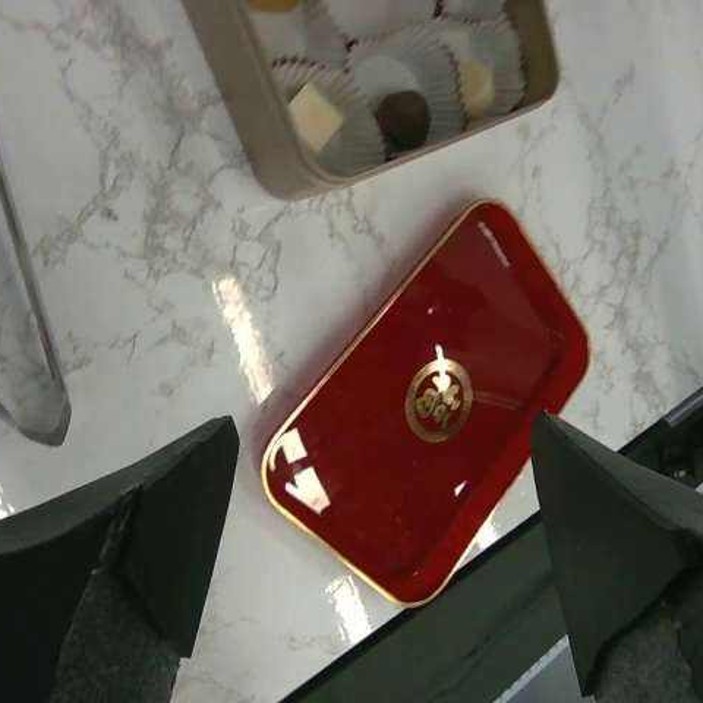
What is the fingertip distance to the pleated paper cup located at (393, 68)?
Approximately 24.7cm.
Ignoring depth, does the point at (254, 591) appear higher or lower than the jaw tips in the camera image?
Lower.
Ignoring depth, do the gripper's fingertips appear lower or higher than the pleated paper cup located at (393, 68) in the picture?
Lower.
